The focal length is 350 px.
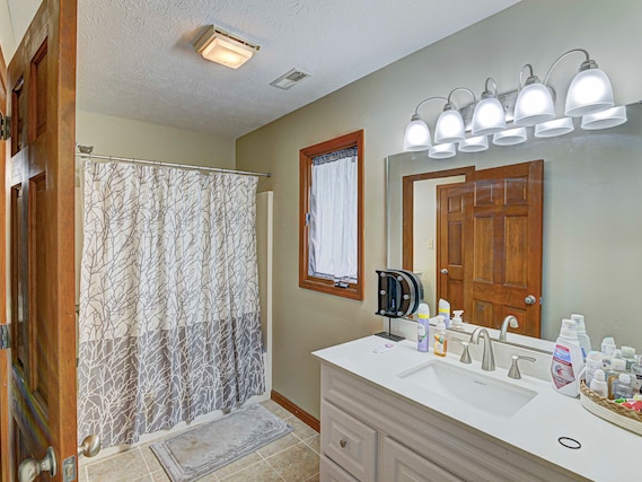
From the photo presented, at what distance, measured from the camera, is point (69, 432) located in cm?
75

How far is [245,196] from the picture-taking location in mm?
2969

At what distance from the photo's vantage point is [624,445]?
100cm

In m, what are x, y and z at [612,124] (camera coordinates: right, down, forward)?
(1.03, -0.41, 1.26)

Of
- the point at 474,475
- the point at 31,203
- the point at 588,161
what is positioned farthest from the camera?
the point at 588,161

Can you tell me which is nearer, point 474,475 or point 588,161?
point 474,475

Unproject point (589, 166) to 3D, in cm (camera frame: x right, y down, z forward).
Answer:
(99, -28, 131)

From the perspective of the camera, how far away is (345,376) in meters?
1.55

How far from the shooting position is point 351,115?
227cm

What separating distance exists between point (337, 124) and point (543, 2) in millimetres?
1237

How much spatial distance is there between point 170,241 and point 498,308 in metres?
2.14

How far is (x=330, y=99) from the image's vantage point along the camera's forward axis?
7.97ft

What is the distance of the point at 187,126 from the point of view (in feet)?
10.5

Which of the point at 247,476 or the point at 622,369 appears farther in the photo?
the point at 247,476

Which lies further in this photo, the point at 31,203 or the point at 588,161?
the point at 588,161

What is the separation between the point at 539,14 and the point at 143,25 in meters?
1.73

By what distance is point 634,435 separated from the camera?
105 cm

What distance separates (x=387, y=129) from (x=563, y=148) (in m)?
0.91

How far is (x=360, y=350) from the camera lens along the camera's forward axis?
1753 mm

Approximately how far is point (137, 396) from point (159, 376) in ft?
0.60

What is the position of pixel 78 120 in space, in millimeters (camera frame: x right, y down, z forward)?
(-1946, -968, 2744)

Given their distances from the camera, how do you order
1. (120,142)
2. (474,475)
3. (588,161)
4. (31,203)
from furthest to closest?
(120,142) > (588,161) > (474,475) > (31,203)

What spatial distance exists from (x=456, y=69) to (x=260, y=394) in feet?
9.18
